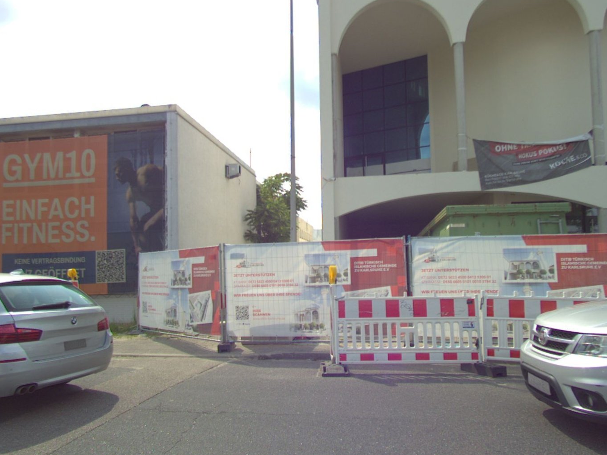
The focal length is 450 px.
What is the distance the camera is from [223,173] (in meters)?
21.6

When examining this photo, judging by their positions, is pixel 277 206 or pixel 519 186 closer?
pixel 519 186

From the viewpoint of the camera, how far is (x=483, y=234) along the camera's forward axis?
311 inches

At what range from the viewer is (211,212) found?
1955cm

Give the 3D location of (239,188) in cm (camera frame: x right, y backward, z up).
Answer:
(-350, -2415, 207)

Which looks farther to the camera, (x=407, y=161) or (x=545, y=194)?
(x=407, y=161)

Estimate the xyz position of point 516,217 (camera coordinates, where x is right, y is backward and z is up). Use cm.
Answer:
(453, -960, 20)

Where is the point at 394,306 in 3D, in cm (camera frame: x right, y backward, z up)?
(132, -653, -113)

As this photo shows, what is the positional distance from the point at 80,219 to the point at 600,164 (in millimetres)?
18186

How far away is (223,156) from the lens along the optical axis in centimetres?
2169

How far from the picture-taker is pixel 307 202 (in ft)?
96.3

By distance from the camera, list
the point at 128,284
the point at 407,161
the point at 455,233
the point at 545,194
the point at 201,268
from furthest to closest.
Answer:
1. the point at 407,161
2. the point at 128,284
3. the point at 545,194
4. the point at 455,233
5. the point at 201,268

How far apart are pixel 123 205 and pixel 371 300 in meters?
11.9

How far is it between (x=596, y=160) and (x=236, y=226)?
15728 millimetres

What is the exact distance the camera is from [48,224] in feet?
55.8

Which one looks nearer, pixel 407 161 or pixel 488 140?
pixel 488 140

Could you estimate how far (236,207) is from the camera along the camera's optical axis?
2350 cm

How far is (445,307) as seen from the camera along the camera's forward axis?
6521 millimetres

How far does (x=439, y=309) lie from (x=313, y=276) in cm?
253

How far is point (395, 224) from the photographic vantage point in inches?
1102

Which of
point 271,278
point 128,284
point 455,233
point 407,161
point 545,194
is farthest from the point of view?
point 407,161

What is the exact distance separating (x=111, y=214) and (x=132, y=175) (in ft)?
5.42

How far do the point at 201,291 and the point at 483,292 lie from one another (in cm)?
528
